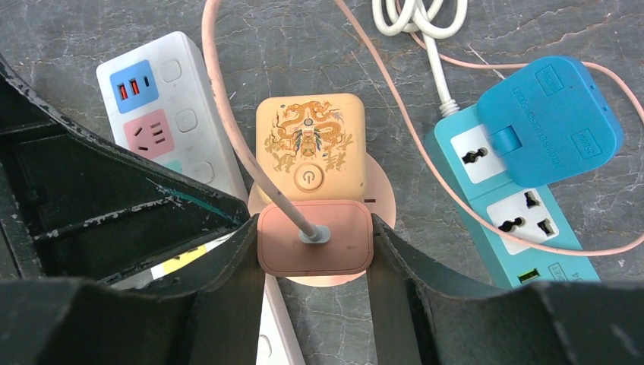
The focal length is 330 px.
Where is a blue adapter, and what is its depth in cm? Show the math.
Pixel: (546, 117)
Opposite edges: (517, 71), (579, 174)
Apparent span = sqrt((579 - 517)**2 + (174 - 71)**2) = 120 px
Actual span ~ 6.4 cm
Distance from the camera = focal length * actual span / apparent span = 330 * 6.4 / 120 = 17.6 cm
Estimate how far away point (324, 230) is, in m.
0.12
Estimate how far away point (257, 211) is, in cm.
21.7
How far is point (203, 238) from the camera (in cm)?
14.5
